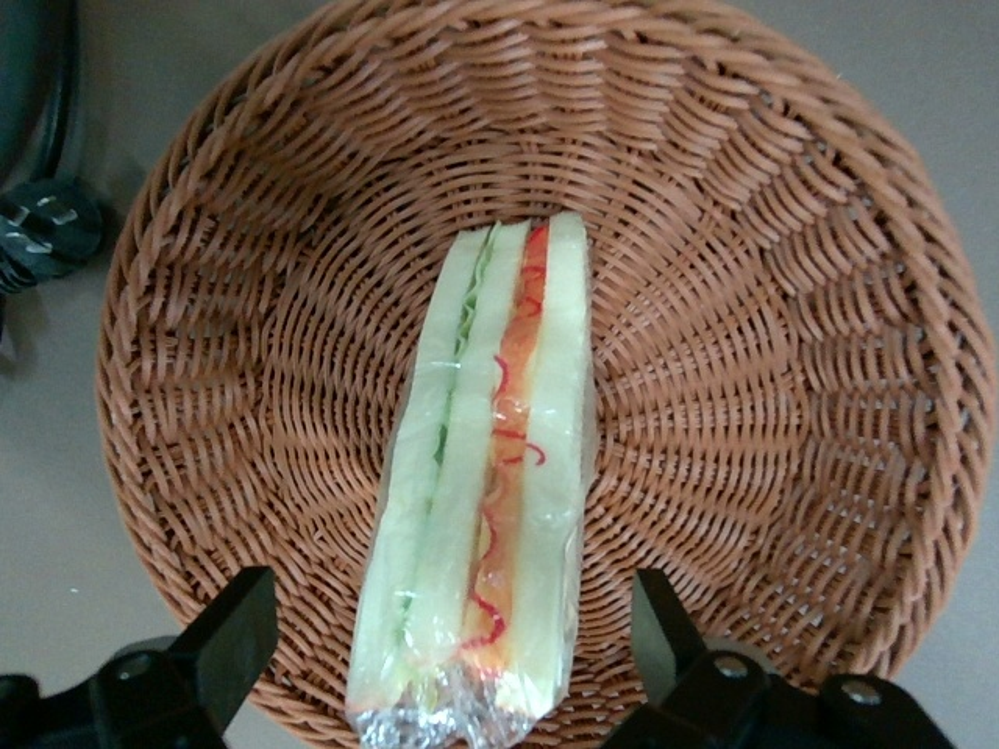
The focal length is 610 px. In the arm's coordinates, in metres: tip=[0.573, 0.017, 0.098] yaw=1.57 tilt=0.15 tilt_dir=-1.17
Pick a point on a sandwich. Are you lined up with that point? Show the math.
Sandwich: pixel (484, 501)
Spot straight below the gripper: (458, 576)
Error right in the picture ≈ 0.008 m
Error up in the picture ≈ 0.025 m
Picture right, in the arm's axes = (cos(yaw), sin(yaw)) = (cos(1.57), sin(1.57)) = (0.001, 1.000)
Picture up, in the arm's axes = (-sin(yaw), cos(yaw)) = (-1.000, 0.001)
Move = error right × picture right + error up × picture up = 0.008 × (0.001, 1.000) + 0.025 × (-1.000, 0.001) = (-0.025, 0.008) m
Target = tip + move = (0.573, 0.017) + (-0.025, 0.008) = (0.548, 0.025) m
Distance to move = √((-0.025)² + 0.008²) = 0.026 m
Lined up (within 0.02 m)? 0.026 ≥ 0.02, so no
